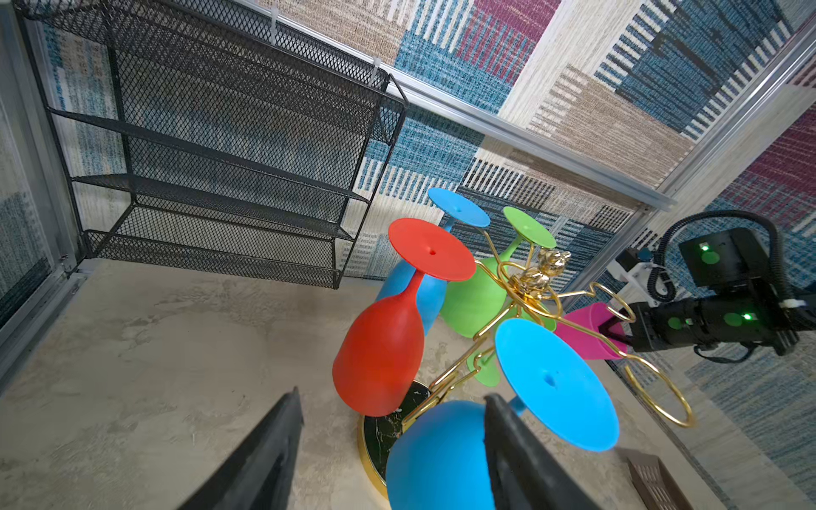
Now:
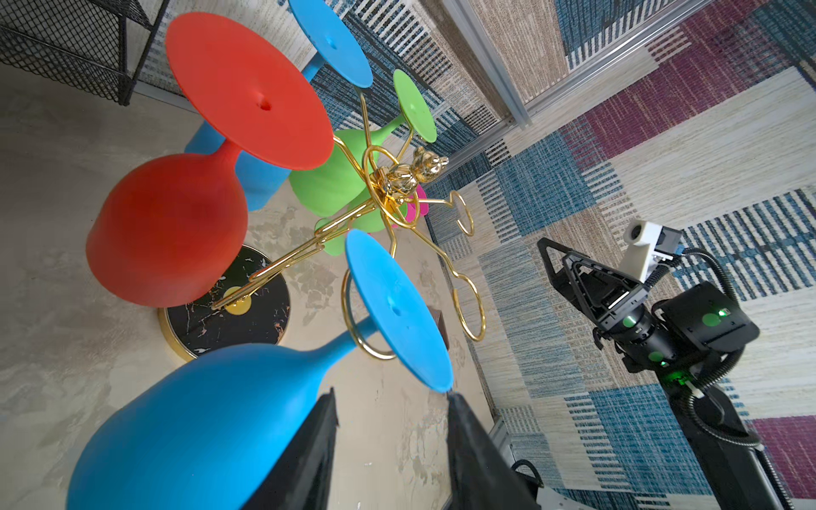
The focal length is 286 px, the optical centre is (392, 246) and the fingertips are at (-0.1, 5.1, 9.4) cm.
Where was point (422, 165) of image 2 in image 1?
[547, 262]
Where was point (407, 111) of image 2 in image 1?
[522, 231]
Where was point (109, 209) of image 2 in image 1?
[349, 341]
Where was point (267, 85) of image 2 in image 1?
[430, 241]
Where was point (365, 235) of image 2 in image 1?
[510, 320]
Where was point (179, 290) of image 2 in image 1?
[386, 396]
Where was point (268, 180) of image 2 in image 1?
[430, 313]
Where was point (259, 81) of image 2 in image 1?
[426, 240]
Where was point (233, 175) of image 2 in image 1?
[415, 304]
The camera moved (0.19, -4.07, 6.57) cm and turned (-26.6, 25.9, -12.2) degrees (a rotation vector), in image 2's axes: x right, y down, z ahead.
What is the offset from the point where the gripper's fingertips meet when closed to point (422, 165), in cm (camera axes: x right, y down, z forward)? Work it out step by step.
Same point in image 1: (547, 262)
Lens distortion: small, but non-square pixels can throw off triangulation
Depth by eye ~ 20.3 cm
Right of the camera ~ 2.1 cm
Down from the camera ~ -5.4 cm
Offset = (right, down, depth) - fingertips = (2.1, -5.4, 20.3) - (-0.1, 5.1, 9.4) = (2.2, -10.5, 10.9) cm
If I closed now, would that point be between the fingertips? no
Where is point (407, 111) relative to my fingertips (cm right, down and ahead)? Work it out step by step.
Same point in image 1: (522, 231)
Lens distortion: small
With the camera's turn undone = (522, 231) rotated by (26.6, -25.9, 12.2) degrees = (405, 108)
Shift in y = 108 - 111 = -3 px, too small to triangulate
Depth by eye ~ 27.0 cm
Right of the camera ~ 1.5 cm
Down from the camera ~ -11.9 cm
Offset = (right, down, depth) - fingertips = (1.5, -11.9, 27.0) - (-0.1, 5.1, 9.4) = (1.6, -17.0, 17.6) cm
If I closed now, would that point be between the fingertips? no
